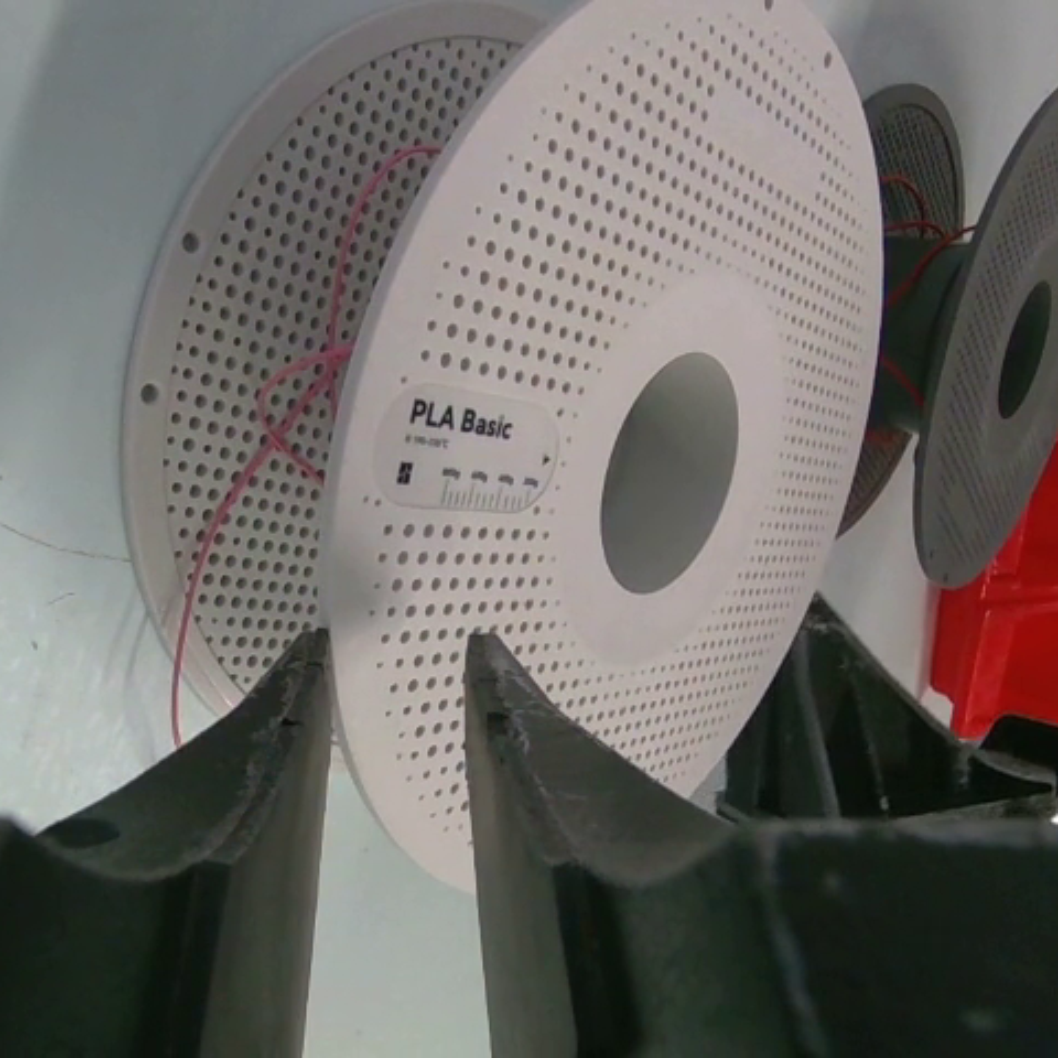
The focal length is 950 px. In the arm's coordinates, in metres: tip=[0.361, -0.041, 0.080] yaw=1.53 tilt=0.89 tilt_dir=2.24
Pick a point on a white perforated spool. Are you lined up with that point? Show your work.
White perforated spool: pixel (640, 230)
Spot straight below the gripper: (375, 639)
Gap right in the image ≈ 0.064 m
Gap up in the image ≈ 0.062 m
Image right, in the arm's axes = (cos(yaw), sin(yaw)) = (cos(1.53), sin(1.53)) = (0.041, 0.999)
Image up, in the arm's axes = (-sin(yaw), cos(yaw)) = (-0.999, 0.041)
Move = gap right × image right + gap up × image up = 0.064 × (0.041, 0.999) + 0.062 × (-0.999, 0.041) = (-0.059, 0.066) m
New position = tip + move = (0.361, -0.041) + (-0.059, 0.066) = (0.302, 0.025) m
Distance to move = √((-0.059)² + 0.066²) = 0.089 m
Lined up (within 0.02 m)? 0.089 ≥ 0.02, so no
